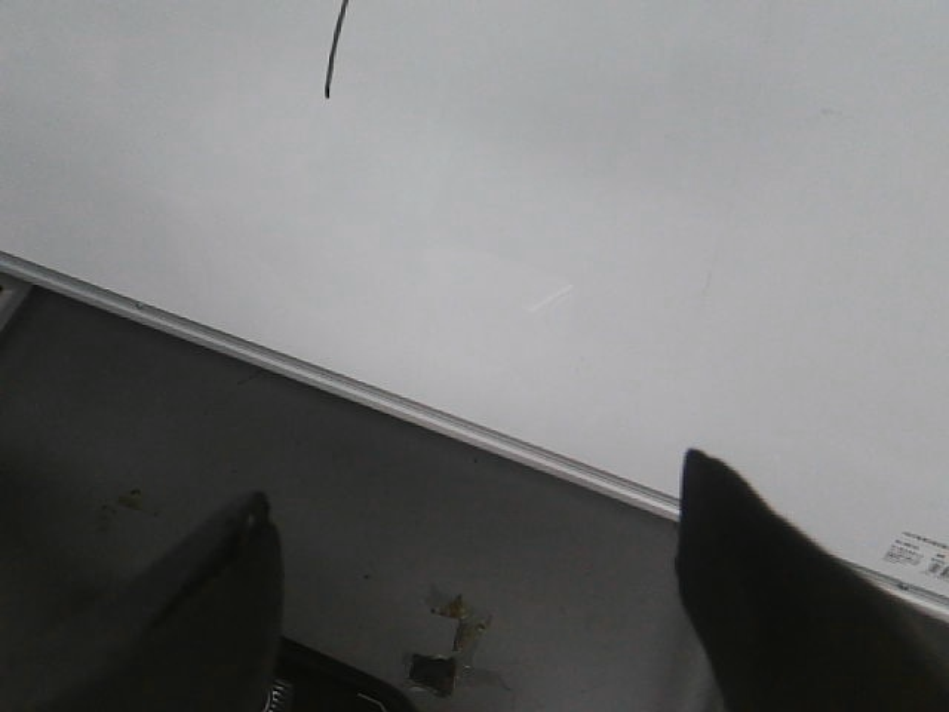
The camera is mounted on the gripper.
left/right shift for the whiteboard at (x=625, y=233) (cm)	right: 7.5
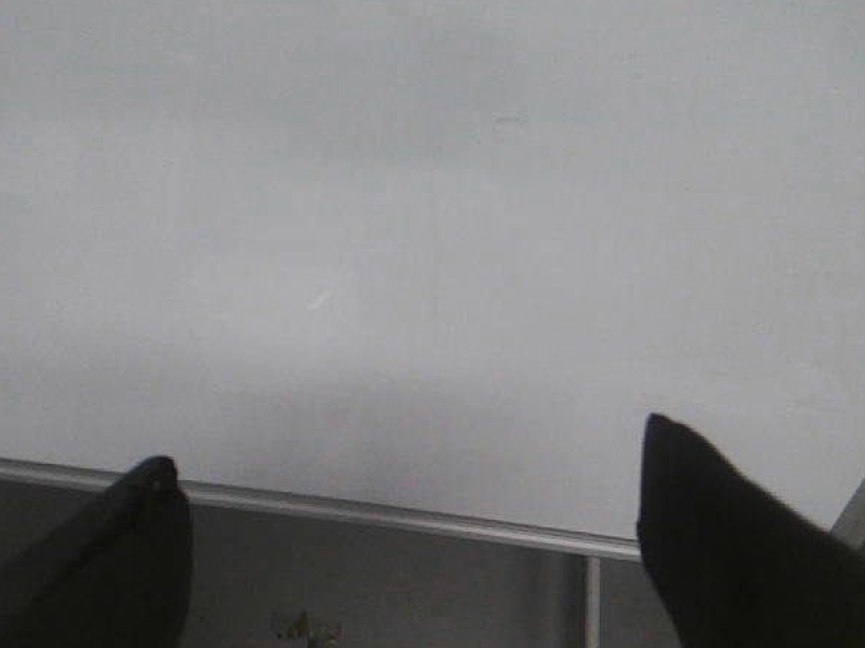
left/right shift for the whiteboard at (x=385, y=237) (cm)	left: 1.4
